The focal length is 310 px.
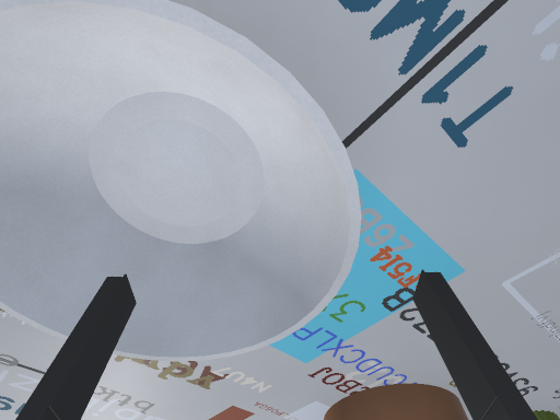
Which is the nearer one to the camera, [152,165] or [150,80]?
[150,80]

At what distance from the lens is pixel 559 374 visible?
216 mm

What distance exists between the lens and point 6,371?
0.658 ft

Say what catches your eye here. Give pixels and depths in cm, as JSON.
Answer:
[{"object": "bowl", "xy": [164, 179], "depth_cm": 11.8}]

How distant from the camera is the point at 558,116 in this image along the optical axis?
4.38 inches

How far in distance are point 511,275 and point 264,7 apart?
16.7cm

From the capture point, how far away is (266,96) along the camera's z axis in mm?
86

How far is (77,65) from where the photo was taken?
0.277ft

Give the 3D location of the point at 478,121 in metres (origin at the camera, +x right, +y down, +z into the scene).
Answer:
(0.071, -0.032, 0.112)

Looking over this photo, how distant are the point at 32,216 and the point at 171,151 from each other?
0.052 m

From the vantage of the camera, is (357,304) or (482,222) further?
(357,304)

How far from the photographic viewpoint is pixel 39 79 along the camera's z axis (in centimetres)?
8.4

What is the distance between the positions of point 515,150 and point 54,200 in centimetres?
17.2

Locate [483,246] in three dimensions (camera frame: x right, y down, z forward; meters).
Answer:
(0.096, 0.017, 0.146)

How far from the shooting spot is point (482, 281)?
0.160 metres

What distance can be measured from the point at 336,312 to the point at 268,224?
7.8cm

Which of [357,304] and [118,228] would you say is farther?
[357,304]

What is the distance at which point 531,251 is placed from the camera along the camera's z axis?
0.149 m
